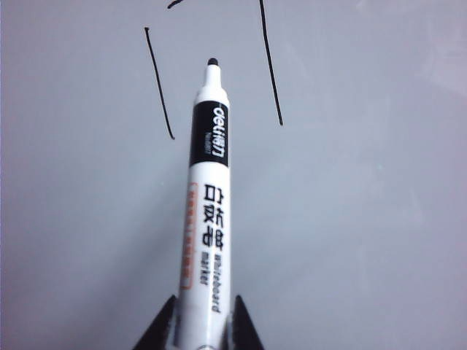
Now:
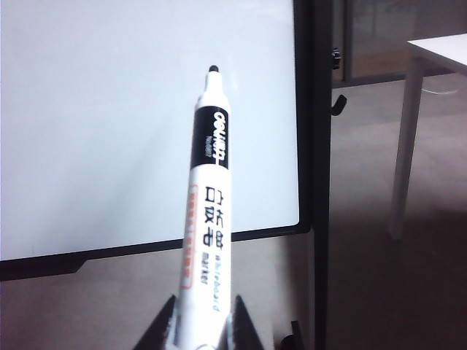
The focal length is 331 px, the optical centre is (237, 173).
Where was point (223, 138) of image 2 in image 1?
moved
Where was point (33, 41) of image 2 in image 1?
[291, 309]
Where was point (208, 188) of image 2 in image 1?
moved
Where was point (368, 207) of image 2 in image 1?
out of view
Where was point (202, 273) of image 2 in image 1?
moved
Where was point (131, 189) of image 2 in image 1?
out of view
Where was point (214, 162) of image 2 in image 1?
moved
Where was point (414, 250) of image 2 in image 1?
out of view
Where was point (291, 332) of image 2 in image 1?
out of view
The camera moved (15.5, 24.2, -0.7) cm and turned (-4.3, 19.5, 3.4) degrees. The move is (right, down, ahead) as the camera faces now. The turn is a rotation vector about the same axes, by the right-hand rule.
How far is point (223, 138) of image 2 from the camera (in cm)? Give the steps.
In image 1: it moved, so can't triangulate
Depth ≈ 12.2 cm
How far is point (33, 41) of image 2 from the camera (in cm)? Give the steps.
In image 1: (291, 309)
Lens distortion: small
With the camera's turn undone = (291, 309) rotated by (4.3, -19.5, -3.4) degrees = (184, 281)
Disparity in y = 281 − 41 = 240 px
Pixels from centre = 281 − 173 = 108 px
Depth = (focal length × move down − pixels from centre × move ahead) ÷ disparity = (331 × 24.2 − 108 × (-0.7)) ÷ 240 = (8010.2 − (-75.6)) ÷ 240 = 8085.8 ÷ 240 = 33.7 cm
